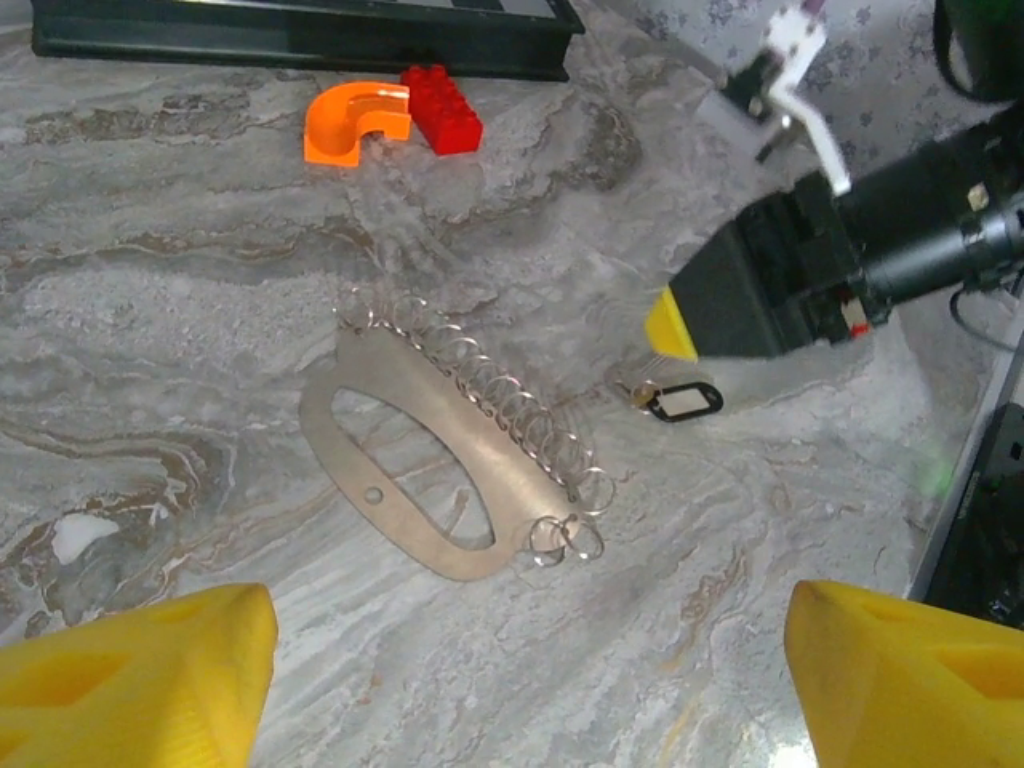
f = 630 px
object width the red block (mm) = 36
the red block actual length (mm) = 68
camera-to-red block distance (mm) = 401
